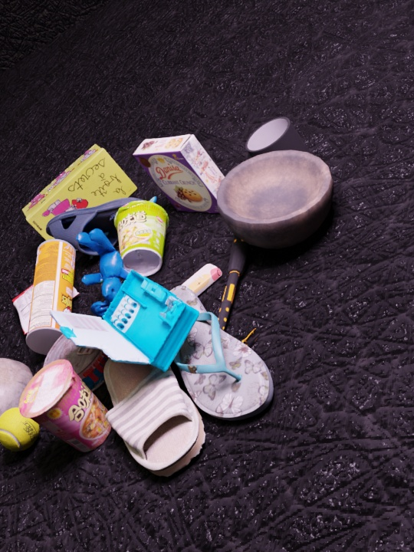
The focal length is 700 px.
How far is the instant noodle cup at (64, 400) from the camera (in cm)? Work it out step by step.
Endpoints: (29, 380), (111, 430)
True size ≈ 13.3 cm
Size in the image = sqrt((111 - 29)^2 + (430 - 380)^2) = 96 px
Distance from the camera = focal length * true size / size in the image = 700 * 13.3 / 96 = 97.0 cm
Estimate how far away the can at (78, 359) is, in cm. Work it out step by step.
Endpoints: (47, 353), (103, 382)
True size ≈ 10.1 cm
Size in the image = sqrt((103 - 47)^2 + (382 - 353)^2) = 63 px
Distance from the camera = focal length * true size / size in the image = 700 * 10.1 / 63 = 112.2 cm
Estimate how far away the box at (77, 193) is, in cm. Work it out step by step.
Endpoints: (38, 233), (118, 164)
True size ≈ 22.4 cm
Size in the image = sqrt((118 - 38)^2 + (233 - 164)^2) = 106 px
Distance from the camera = focal length * true size / size in the image = 700 * 22.4 / 106 = 147.9 cm
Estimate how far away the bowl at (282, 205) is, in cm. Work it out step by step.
Endpoints: (216, 197), (331, 197)
True size ≈ 16.5 cm
Size in the image = 331 - 216 = 115 px
Distance from the camera = focal length * true size / size in the image = 700 * 16.5 / 115 = 100.4 cm
